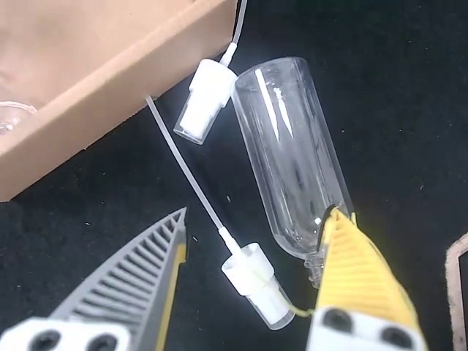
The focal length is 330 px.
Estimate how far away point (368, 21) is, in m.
0.214
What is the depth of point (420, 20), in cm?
21.5
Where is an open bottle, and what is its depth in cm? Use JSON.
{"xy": [292, 153], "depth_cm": 16.2}
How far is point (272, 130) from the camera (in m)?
0.165
